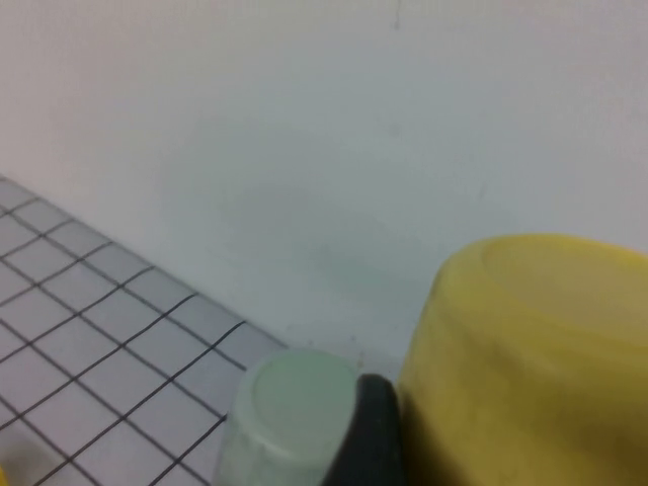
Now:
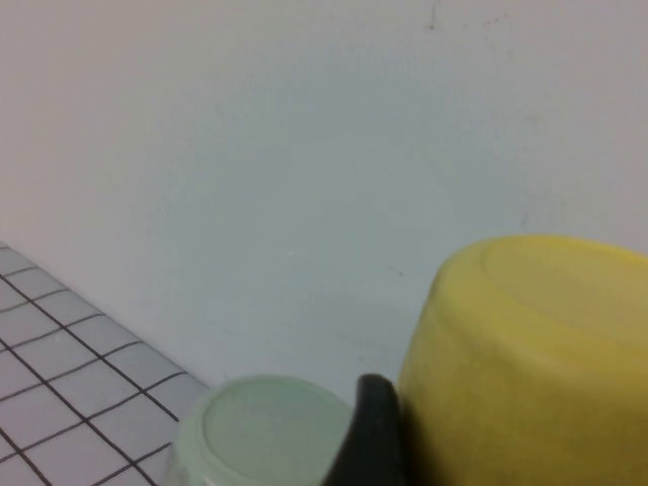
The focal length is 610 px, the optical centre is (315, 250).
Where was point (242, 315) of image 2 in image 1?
[247, 252]
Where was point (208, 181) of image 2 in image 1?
[203, 140]
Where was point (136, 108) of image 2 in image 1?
[122, 67]
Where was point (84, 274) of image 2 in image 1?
[89, 209]
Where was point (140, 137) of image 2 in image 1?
[130, 94]
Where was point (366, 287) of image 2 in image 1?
[357, 239]
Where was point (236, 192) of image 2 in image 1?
[232, 152]
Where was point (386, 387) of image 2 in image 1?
on the gripper
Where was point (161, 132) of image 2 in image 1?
[151, 91]
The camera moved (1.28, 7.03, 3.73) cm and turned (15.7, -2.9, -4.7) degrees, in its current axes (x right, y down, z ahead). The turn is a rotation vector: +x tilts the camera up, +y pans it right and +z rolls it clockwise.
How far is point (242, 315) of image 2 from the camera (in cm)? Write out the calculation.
Same point in image 1: (247, 252)
Lens distortion: small
With the camera's turn undone = (247, 252) rotated by (-15.7, 2.9, 4.7) degrees = (269, 418)
Shift in y = 418 - 315 = 103 px
Pixels from centre = 418 - 250 = 168 px
Depth = (focal length × move down - pixels from centre × move ahead) / shift = (610 × 7.03 - 168 × 3.73) / 103 = (4288.3 - 626.64) / 103 = 3661.66 / 103 = 35.6 cm
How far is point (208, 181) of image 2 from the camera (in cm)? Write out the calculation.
Same point in image 1: (203, 140)
Lens distortion: small
With the camera's turn undone = (203, 140) rotated by (-15.7, 2.9, 4.7) degrees = (238, 301)
Shift in y = 301 - 181 = 120 px
Pixels from centre = 301 - 250 = 51 px
Depth = (focal length × move down - pixels from centre × move ahead) / shift = (610 × 7.03 - 51 × 3.73) / 120 = (4288.3 - 190.23) / 120 = 4098.07 / 120 = 34.2 cm
